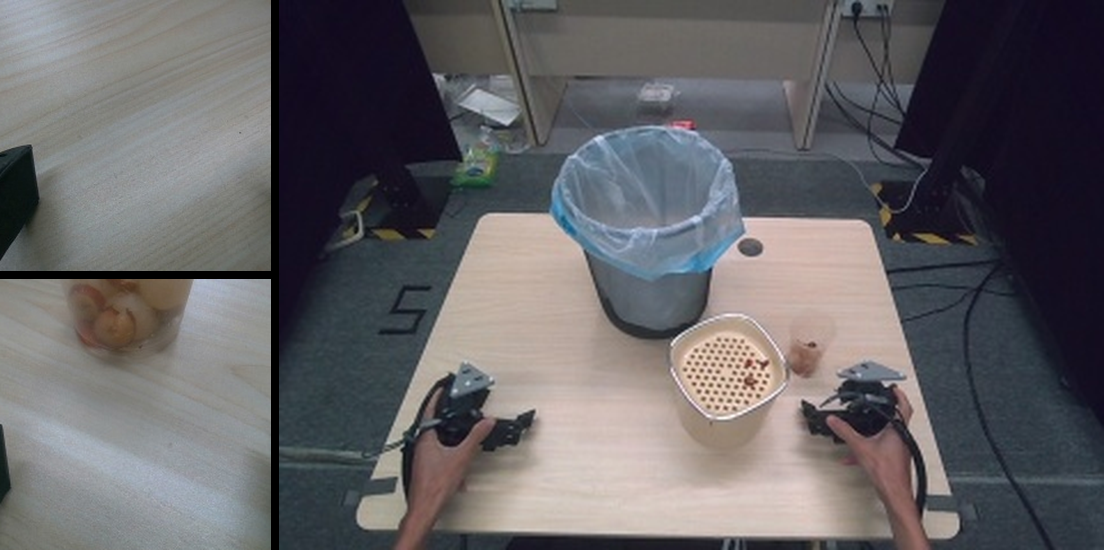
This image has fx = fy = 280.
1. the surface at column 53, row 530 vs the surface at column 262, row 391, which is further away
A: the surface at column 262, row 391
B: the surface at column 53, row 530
A
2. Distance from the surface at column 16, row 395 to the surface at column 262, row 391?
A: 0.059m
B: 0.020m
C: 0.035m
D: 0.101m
D
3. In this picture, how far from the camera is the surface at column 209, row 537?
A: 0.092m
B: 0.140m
A
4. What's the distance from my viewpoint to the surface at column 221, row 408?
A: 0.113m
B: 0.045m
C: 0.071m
A
